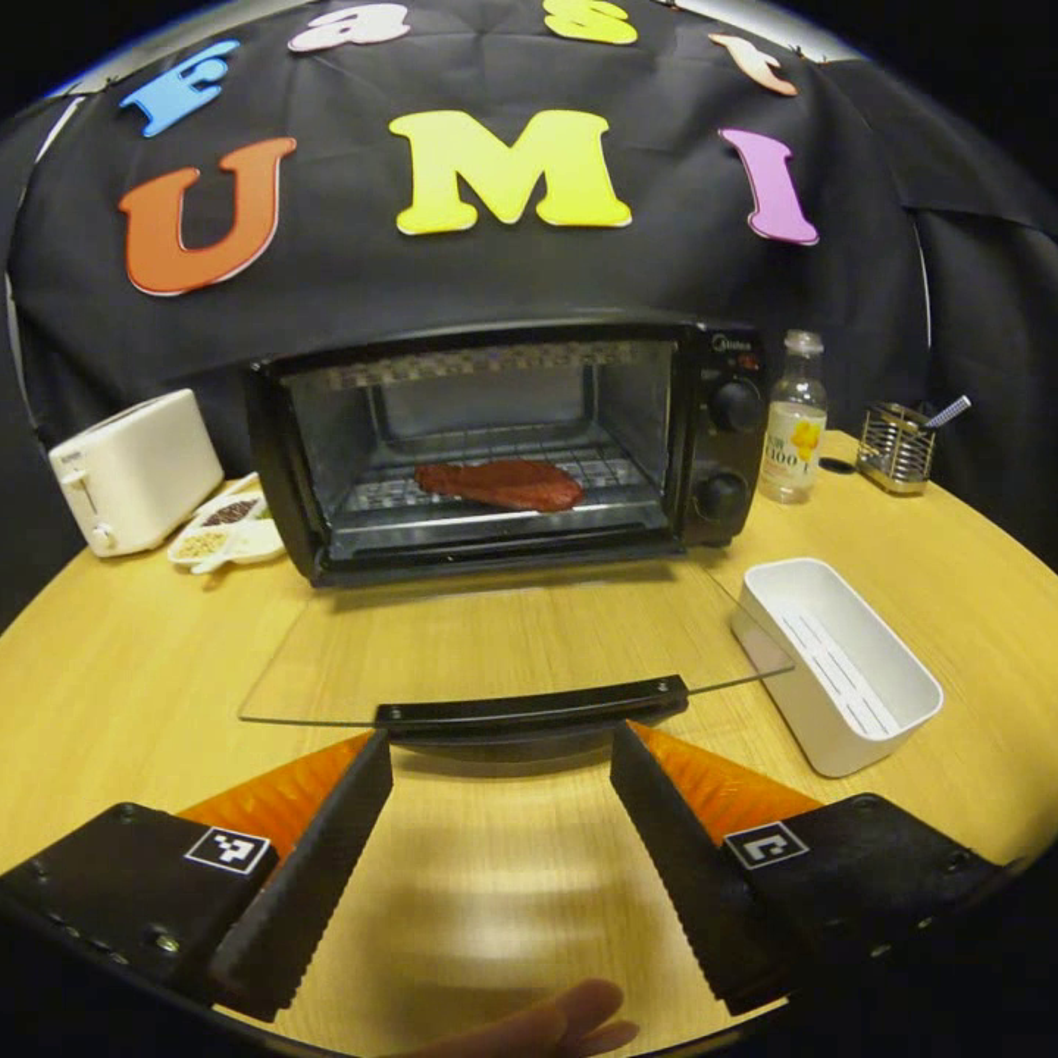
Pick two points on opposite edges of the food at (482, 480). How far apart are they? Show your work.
True size ≈ 12.8 cm
Edge pixels: (414, 475), (583, 489)
Apparent size = √((583 - 414)² + (489 - 475)²) = 170 px
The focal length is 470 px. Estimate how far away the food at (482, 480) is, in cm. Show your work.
Depth = focal length · true size / apparent size = 470 · 12.8 / 170 = 35.4 cm
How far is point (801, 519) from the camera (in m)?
0.377
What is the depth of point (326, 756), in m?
0.120
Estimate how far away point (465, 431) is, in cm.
48.5
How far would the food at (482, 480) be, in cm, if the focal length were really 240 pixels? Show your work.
Depth = focal length · true size / apparent size = 240 · 12.8 / 170 = 18.1 cm
